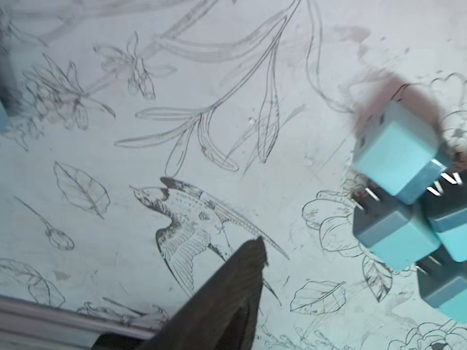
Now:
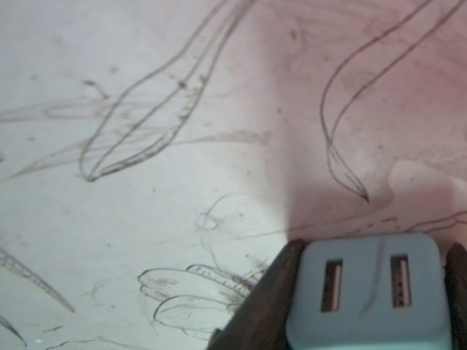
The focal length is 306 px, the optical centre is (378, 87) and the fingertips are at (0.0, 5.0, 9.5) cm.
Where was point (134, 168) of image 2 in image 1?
[274, 147]
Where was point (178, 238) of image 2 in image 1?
[303, 177]
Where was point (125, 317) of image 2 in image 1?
[309, 252]
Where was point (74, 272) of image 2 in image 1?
[279, 224]
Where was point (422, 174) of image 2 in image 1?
[362, 88]
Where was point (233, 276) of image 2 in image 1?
[336, 193]
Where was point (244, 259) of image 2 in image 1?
[333, 176]
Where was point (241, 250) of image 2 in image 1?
[329, 171]
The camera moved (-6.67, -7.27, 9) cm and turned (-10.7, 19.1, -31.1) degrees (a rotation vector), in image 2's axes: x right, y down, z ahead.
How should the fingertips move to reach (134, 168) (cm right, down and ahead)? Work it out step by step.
Match in image 1: (274, 147)
Lens distortion: small
With the camera's turn undone = (274, 147) rotated by (10.7, -19.1, 31.1) degrees = (141, -8)
Shift in y = -8 - 168 = -176 px
Pixels from centre = -8 - 87 = -95 px
Depth = (focal length * move down - pixels from centre * move ahead) / shift = (306 * (-7.27) - (-95) * 9) / (-176) = (-2224.62 - (-855)) / (-176) = -1369.62 / (-176) = 7.8 cm
Right of the camera: about -6.3 cm
Down from the camera: about 1.9 cm
From the fingertips = (right, down, depth) - fingertips = (-6.3, 1.9, 7.8) - (0.0, 5.0, 9.5) = (-6.3, -3.1, -1.7) cm
Is that point where the fingertips would close? no
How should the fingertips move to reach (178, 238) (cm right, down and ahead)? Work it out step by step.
Match in image 1: (303, 177)
Lens distortion: small
With the camera's turn undone = (303, 177) rotated by (10.7, -19.1, 31.1) degrees = (161, 41)
Shift in y = 41 - 238 = -197 px
Pixels from centre = 41 - 87 = -46 px
Depth = (focal length * move down - pixels from centre * move ahead) / shift = (306 * (-7.27) - (-46) * 9) / (-197) = (-2224.62 - (-414)) / (-197) = -1810.62 / (-197) = 9.2 cm
Right of the camera: about -6.0 cm
Down from the camera: about 4.3 cm
From the fingertips = (right, down, depth) - fingertips = (-6.0, 4.3, 9.2) - (0.0, 5.0, 9.5) = (-6.0, -0.7, -0.3) cm
Is that point where the fingertips would close? no
